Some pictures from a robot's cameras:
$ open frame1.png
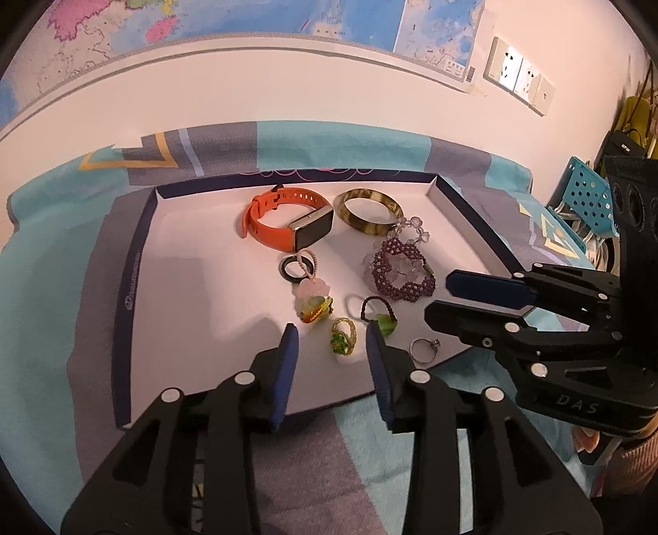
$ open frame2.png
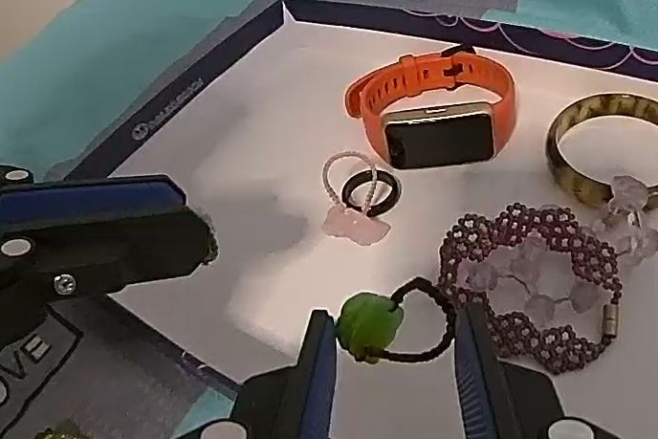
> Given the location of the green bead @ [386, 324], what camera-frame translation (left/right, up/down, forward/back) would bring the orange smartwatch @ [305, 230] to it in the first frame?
right by 5.3 centimeters; down by 6.0 centimeters; back by 2.5 centimeters
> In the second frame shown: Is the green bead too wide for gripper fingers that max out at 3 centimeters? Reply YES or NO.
NO
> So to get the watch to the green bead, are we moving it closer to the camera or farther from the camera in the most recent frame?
closer
